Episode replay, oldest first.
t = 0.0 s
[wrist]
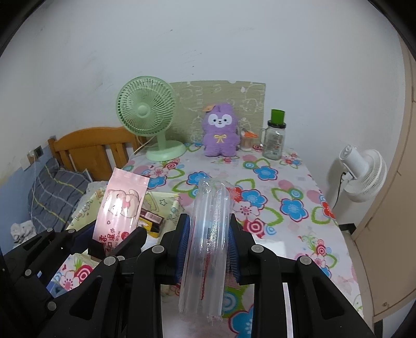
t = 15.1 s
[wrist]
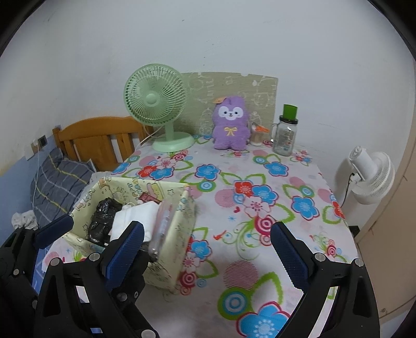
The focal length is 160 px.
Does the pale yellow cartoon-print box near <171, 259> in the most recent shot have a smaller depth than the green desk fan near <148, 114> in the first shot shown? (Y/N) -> Y.
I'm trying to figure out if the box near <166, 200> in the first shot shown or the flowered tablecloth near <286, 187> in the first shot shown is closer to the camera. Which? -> The box.
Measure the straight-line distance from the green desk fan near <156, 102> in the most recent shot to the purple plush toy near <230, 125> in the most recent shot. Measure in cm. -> 26.9 centimeters.
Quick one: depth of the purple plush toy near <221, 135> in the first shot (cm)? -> 57.3 centimeters.
